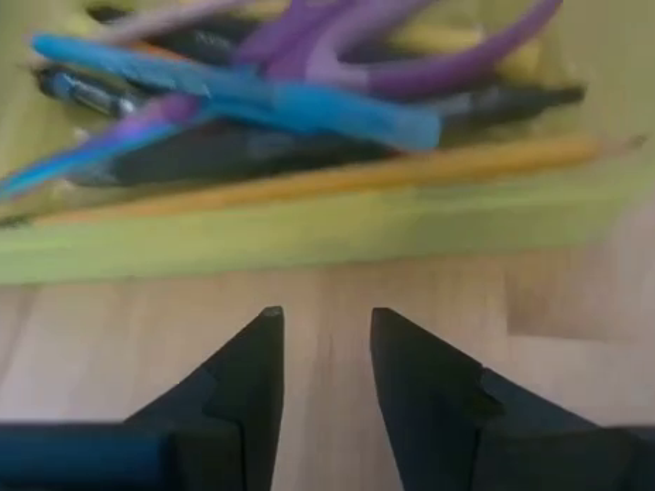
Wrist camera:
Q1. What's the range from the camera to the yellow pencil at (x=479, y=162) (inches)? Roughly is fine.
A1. Depth: 4 inches.

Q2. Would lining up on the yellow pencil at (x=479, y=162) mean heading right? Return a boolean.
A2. True

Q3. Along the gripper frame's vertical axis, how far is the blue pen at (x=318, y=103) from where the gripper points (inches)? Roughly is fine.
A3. 2 inches up.

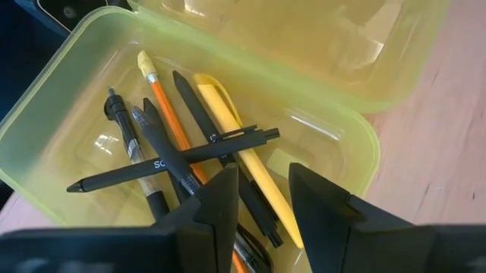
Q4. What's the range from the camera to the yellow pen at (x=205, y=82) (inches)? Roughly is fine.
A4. Depth: 7 inches.

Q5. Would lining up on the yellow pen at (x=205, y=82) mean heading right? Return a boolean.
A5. False

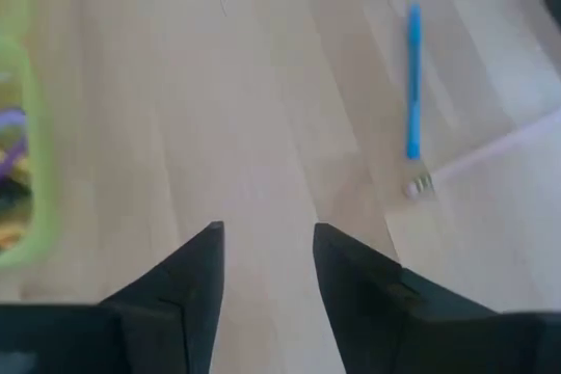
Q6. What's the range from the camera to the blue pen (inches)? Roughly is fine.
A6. Depth: 12 inches.

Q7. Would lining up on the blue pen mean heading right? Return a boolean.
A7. True

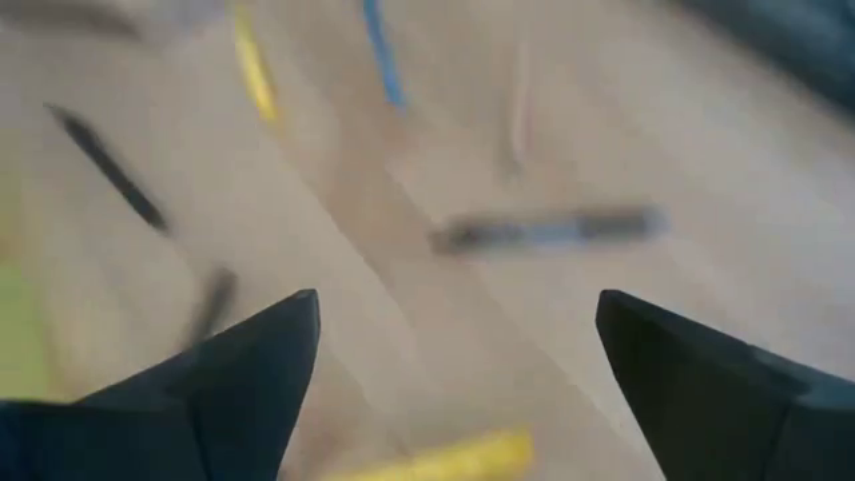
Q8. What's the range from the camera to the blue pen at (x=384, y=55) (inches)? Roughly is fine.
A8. Depth: 13 inches.

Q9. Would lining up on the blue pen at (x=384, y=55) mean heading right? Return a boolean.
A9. False

